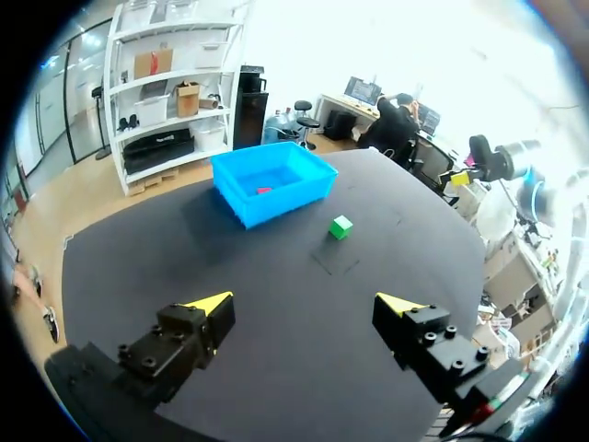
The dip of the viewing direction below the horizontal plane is 43°.
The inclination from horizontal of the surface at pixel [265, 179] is 3°.
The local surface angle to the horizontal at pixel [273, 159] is 86°.
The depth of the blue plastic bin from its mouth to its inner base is 6.6 cm.
